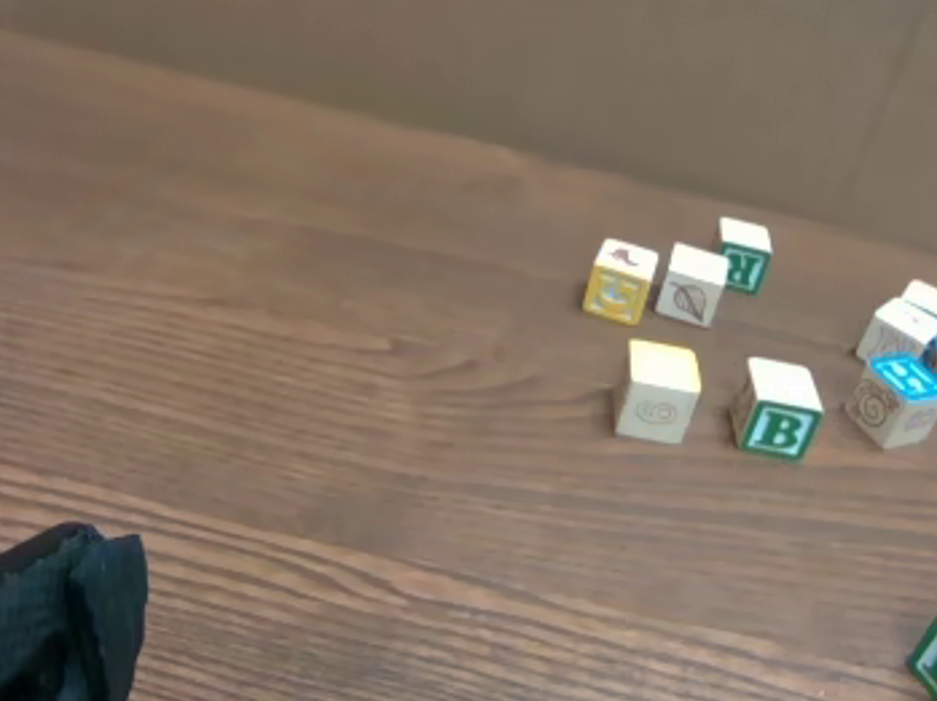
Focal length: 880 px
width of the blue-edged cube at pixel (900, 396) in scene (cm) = 4
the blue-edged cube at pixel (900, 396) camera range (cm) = 41
